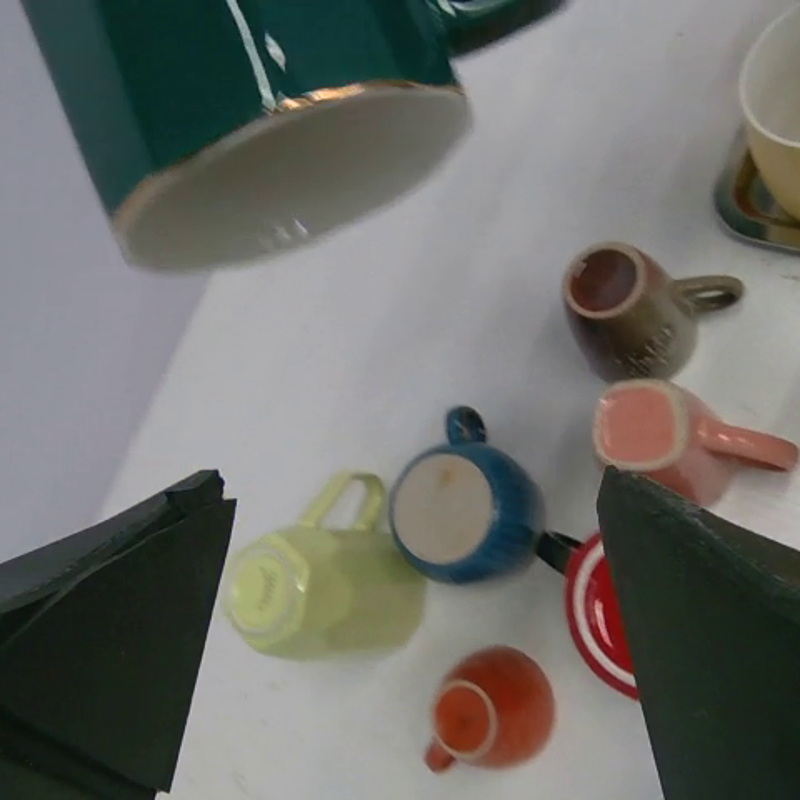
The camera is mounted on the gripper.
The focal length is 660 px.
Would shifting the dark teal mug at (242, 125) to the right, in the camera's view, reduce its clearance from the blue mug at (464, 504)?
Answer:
Yes
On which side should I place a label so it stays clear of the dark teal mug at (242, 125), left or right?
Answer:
Right
